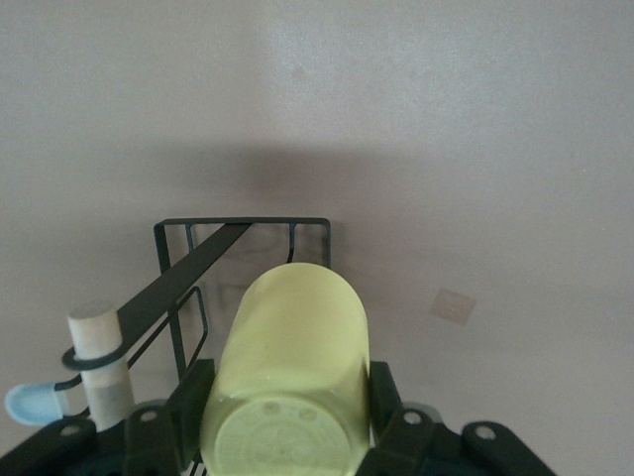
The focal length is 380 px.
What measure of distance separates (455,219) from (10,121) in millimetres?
335

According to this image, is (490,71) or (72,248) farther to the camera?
(72,248)

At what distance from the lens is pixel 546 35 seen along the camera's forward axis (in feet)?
0.766

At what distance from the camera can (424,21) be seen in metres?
0.238

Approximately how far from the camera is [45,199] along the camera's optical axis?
11.78 inches

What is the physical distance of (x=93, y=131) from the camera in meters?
0.279

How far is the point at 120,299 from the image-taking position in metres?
0.319

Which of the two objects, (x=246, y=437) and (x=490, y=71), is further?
(x=490, y=71)

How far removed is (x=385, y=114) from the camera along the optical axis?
0.842 feet

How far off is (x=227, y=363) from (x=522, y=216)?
225 mm

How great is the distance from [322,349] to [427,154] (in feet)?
0.569

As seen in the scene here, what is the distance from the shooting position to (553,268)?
27.5 centimetres

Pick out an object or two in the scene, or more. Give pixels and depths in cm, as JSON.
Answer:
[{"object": "yellow cup", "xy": [288, 371], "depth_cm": 12.6}]

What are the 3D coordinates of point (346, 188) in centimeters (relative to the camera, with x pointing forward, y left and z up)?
(27.4, -1.9, 3.6)

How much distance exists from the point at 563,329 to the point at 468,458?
239 mm

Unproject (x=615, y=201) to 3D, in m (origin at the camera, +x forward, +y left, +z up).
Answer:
(0.258, -0.201, 0.026)

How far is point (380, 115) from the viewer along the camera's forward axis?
257 mm
